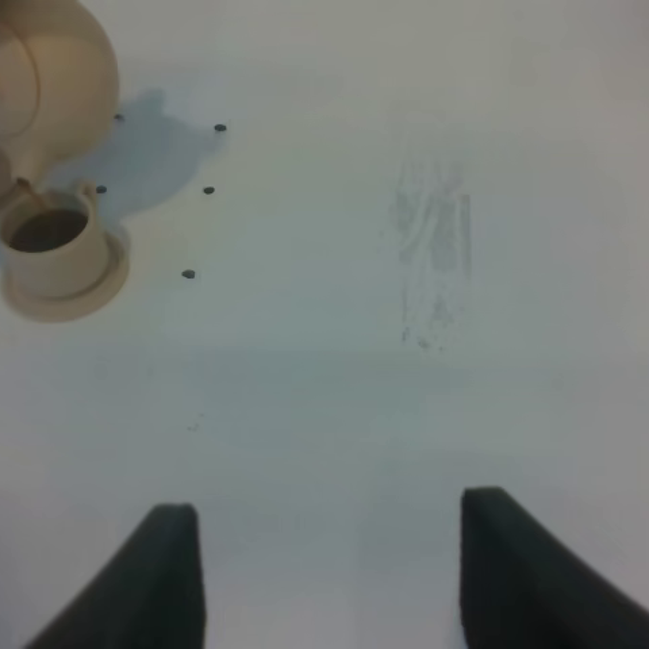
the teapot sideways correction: Left by 119 mm
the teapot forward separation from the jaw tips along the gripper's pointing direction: 331 mm
